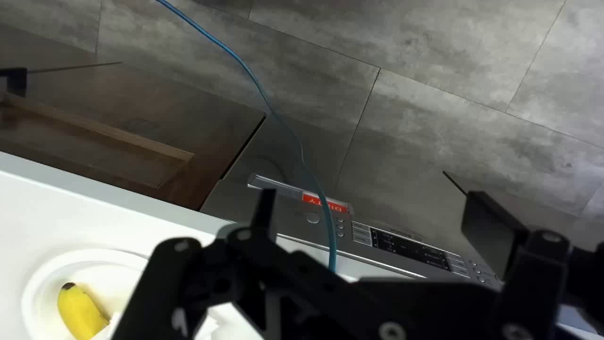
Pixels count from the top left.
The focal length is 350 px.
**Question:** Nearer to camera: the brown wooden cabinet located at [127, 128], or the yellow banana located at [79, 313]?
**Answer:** yellow banana

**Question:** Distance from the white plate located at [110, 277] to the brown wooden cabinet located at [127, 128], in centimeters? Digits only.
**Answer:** 32.6

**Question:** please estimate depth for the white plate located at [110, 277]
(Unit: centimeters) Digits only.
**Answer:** 41.1

